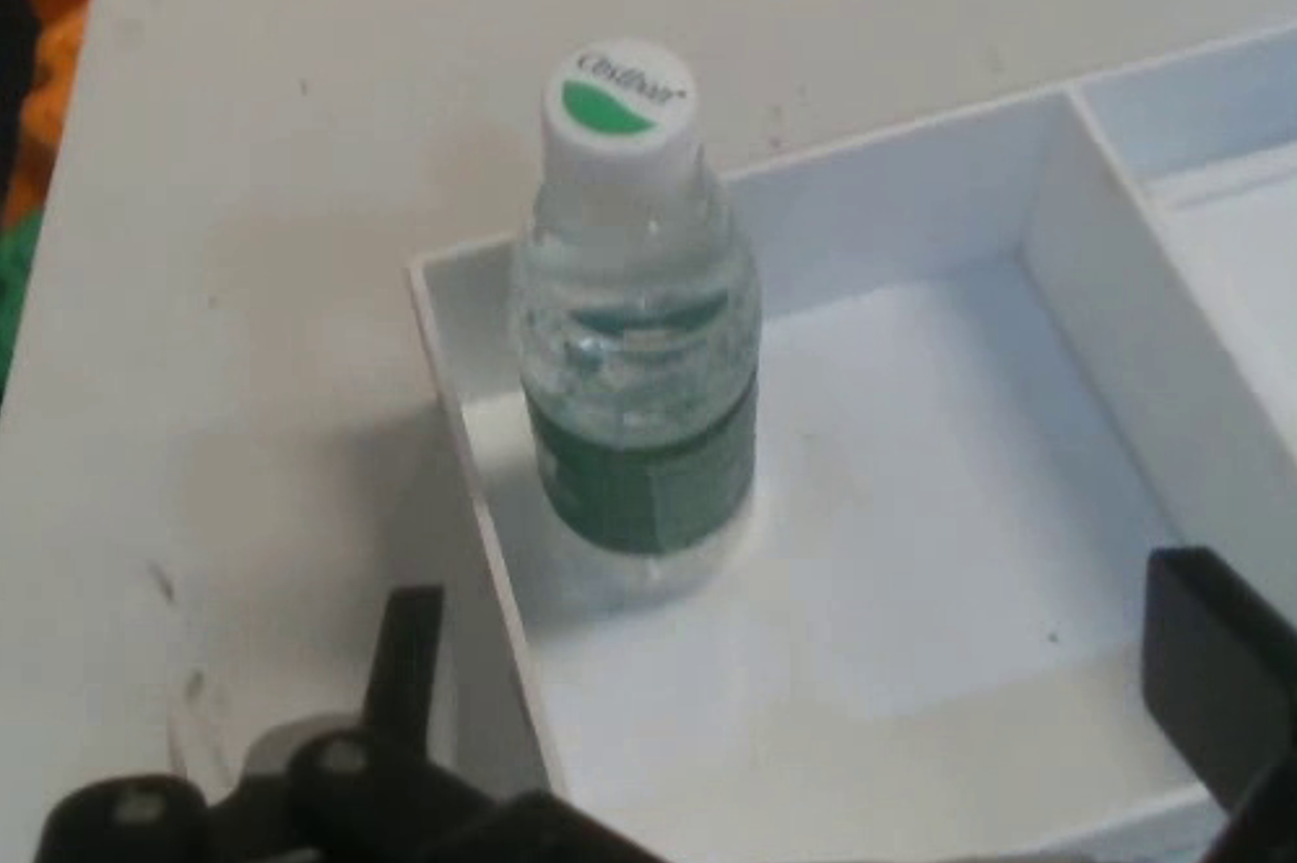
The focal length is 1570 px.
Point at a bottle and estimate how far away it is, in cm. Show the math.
Position in the image: (645, 380)
Endpoints: (510, 314), (760, 314)
Span in the image = 760 − 510 = 250 px
True span ≈ 5.8 cm
Distance from the camera = focal length × true span ÷ span in the image = 1570 × 5.8 ÷ 250 = 36.4 cm
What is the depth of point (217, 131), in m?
0.574
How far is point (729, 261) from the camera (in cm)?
34.7
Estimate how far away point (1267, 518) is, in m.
0.396
